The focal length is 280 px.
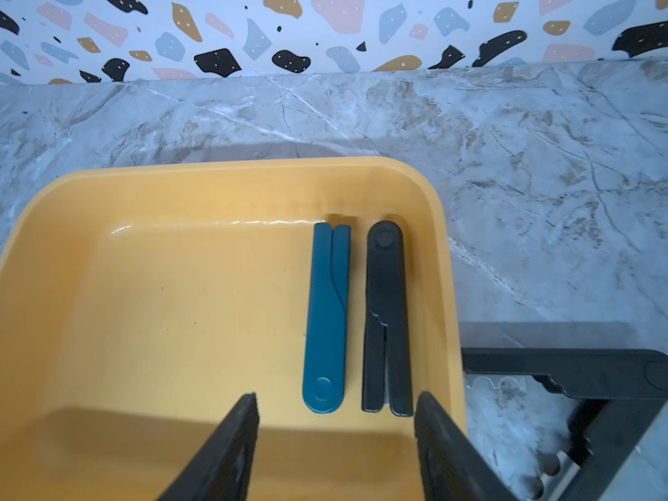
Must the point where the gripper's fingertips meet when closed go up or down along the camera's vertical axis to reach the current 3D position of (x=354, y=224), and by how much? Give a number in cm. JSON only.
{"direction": "up", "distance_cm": 7.3}

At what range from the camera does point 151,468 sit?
227 mm

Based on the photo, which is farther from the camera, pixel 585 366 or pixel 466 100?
pixel 466 100

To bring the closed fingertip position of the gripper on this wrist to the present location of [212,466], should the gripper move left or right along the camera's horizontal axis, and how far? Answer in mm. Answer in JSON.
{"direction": "left", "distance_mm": 30}

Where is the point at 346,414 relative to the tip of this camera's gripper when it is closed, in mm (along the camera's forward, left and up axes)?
(130, -9, -73)

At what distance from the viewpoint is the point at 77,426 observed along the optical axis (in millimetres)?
246

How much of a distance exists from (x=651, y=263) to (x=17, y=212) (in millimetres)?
668

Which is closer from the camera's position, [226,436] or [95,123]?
[226,436]

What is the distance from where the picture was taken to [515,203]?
265mm

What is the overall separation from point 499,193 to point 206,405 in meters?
0.323

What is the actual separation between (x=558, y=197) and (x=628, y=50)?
0.205 metres

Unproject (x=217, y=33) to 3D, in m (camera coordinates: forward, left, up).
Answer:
(0.337, 0.140, 0.243)

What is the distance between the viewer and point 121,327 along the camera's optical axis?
0.272 m

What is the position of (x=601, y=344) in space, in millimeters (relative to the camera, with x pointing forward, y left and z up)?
(221, -213, -70)

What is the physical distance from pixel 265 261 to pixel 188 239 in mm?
89

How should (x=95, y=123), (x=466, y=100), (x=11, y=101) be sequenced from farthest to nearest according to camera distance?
(x=11, y=101) > (x=95, y=123) > (x=466, y=100)

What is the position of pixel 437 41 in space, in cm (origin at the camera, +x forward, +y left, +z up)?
(32.1, -12.0, 22.4)

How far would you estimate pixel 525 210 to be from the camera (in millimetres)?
262

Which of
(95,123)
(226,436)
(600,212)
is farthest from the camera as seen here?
(95,123)

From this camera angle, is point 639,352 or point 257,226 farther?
point 257,226

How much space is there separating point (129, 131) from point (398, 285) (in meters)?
0.384

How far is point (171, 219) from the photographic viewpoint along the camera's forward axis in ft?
0.972

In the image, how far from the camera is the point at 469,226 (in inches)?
10.39

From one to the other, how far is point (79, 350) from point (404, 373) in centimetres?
29.8

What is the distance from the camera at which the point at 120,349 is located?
0.266 meters

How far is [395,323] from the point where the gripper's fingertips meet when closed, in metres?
0.129

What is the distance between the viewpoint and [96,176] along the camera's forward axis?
0.250 metres
